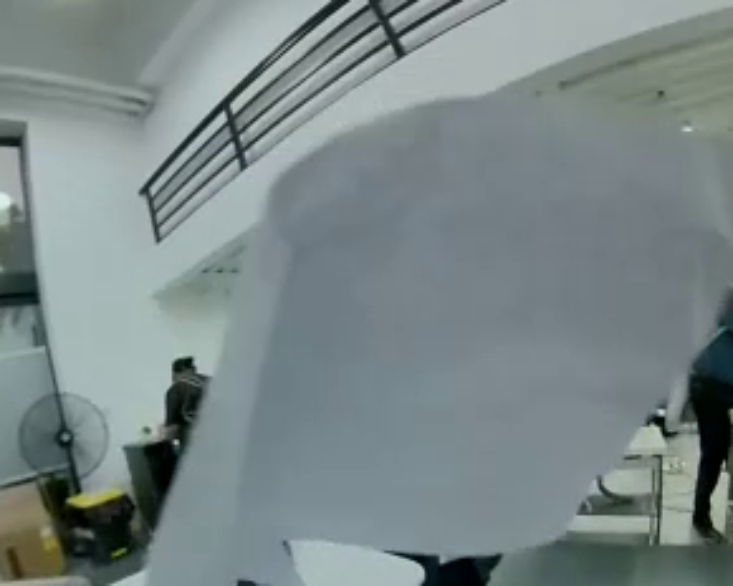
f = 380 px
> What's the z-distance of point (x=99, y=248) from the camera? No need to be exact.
Roughly 343 centimeters from the viewpoint.
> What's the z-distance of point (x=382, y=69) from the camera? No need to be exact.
Roughly 261 centimeters from the viewpoint.
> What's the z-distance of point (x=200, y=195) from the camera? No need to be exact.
Roughly 360 centimeters from the viewpoint.
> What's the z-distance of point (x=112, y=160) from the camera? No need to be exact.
Roughly 390 centimeters from the viewpoint.
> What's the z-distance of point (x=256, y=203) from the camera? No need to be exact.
Roughly 308 centimeters from the viewpoint.
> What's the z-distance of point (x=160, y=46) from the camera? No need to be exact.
Roughly 378 centimeters from the viewpoint.
